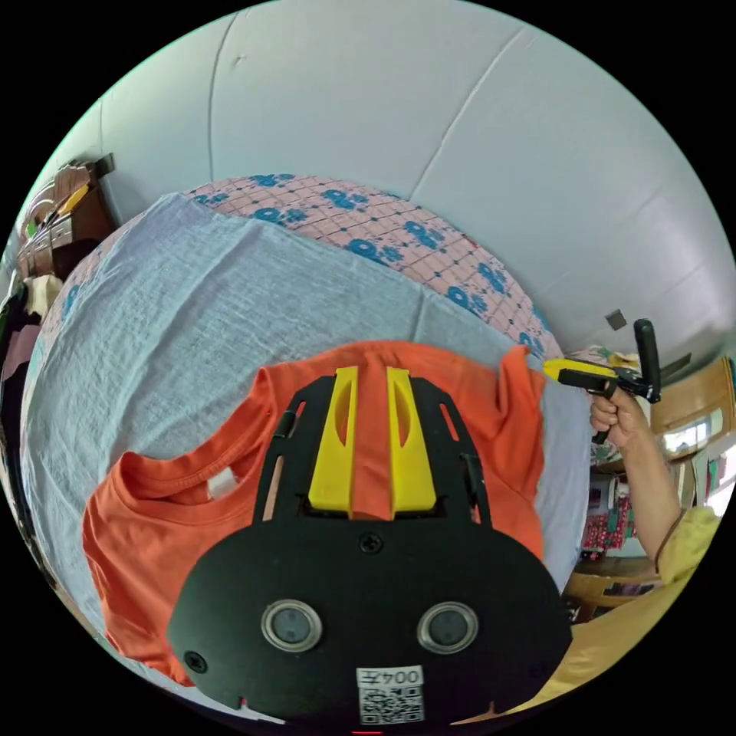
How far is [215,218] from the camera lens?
0.289 meters

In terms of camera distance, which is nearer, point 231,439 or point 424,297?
point 231,439

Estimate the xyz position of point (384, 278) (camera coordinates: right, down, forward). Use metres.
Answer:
(0.023, -0.168, 0.357)

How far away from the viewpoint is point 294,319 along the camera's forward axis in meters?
0.286

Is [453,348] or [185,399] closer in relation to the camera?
[185,399]

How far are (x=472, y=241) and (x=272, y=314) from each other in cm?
60.5

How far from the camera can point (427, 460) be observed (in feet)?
0.243

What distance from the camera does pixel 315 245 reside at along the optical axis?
1.096 feet

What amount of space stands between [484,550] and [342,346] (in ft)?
0.865

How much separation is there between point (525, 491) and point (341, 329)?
0.389 m

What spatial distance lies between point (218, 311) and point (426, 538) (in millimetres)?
324

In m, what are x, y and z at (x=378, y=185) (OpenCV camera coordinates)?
(0.021, -0.540, 0.478)

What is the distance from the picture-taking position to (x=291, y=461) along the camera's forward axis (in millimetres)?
71

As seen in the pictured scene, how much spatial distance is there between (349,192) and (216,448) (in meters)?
0.616

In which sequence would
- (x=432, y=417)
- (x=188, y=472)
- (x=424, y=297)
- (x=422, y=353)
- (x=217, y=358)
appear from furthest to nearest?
(x=424, y=297), (x=422, y=353), (x=217, y=358), (x=188, y=472), (x=432, y=417)

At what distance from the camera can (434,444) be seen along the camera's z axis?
7.9 centimetres

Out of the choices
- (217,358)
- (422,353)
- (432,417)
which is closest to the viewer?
(432,417)

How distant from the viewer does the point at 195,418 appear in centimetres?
20.4

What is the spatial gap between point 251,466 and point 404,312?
1.015 feet

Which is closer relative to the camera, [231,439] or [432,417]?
[432,417]

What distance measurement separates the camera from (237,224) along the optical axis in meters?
0.297

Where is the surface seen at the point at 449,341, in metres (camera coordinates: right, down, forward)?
(0.136, -0.058, 0.360)

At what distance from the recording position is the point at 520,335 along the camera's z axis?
0.459 meters
